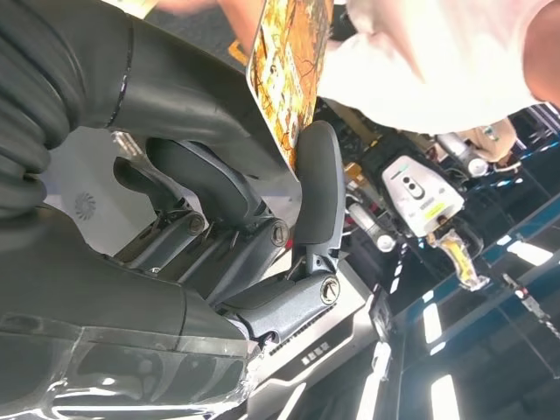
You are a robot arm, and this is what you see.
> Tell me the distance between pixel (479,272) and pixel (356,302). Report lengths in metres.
5.961 metres
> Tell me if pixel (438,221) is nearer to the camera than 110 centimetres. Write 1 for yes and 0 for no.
0
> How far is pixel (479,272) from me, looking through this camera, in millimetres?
1773 millimetres
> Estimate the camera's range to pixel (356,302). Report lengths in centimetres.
749.7 centimetres
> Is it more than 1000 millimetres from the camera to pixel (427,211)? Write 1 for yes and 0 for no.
1
